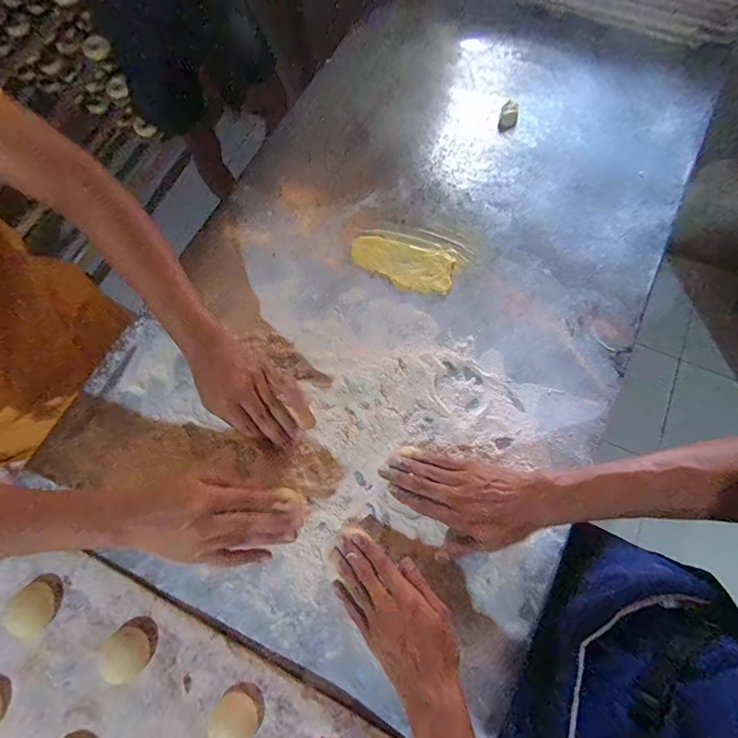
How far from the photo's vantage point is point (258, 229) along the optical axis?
2.021ft

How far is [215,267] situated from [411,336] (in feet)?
1.013

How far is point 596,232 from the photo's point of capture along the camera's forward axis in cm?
58.4

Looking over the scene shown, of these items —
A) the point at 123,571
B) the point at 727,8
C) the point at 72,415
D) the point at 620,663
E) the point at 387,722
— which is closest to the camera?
the point at 620,663

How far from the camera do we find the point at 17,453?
63.7 centimetres

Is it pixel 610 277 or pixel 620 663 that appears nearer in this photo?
pixel 620 663

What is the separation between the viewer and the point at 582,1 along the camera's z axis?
2.417 ft

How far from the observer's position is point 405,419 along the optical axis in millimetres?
513

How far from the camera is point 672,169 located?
2.041ft

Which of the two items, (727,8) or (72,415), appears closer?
(72,415)

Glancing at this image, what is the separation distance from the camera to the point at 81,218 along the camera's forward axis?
0.472 meters

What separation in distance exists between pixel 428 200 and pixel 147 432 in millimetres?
512

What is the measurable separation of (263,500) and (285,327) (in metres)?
0.243

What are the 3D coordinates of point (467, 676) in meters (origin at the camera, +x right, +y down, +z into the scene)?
(0.102, 0.319, 0.416)

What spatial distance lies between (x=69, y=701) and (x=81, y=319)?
48.4cm

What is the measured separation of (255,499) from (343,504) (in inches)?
4.44

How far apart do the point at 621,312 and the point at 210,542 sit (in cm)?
56.9

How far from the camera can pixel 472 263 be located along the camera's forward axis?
565 millimetres

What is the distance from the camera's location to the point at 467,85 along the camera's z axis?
26.87 inches

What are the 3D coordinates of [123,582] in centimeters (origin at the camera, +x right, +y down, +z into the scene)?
(-27.8, 24.2, 45.5)

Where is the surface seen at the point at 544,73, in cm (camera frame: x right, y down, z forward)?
(29.8, -50.4, 68.4)

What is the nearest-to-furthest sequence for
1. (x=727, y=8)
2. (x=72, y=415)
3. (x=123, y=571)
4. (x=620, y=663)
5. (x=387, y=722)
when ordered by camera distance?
(x=620, y=663)
(x=387, y=722)
(x=123, y=571)
(x=72, y=415)
(x=727, y=8)
